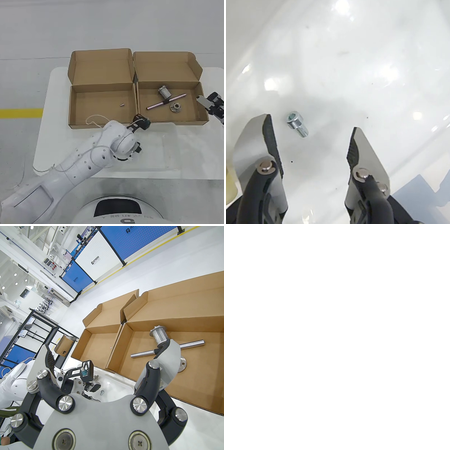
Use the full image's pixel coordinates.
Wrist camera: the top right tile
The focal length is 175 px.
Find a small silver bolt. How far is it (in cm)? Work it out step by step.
Pixel: (298, 124)
Opposite edges: (289, 114), (308, 134)
Apparent size = √((308 - 289)² + (134 - 114)²) = 28 px
Physical size ≈ 2.3 cm
Depth = focal length × physical size / apparent size = 175 × 2.3 / 28 = 14.4 cm
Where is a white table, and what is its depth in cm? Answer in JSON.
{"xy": [377, 46], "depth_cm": 12.5}
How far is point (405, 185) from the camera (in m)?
0.20
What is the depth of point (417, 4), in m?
0.12
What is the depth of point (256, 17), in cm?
10.4
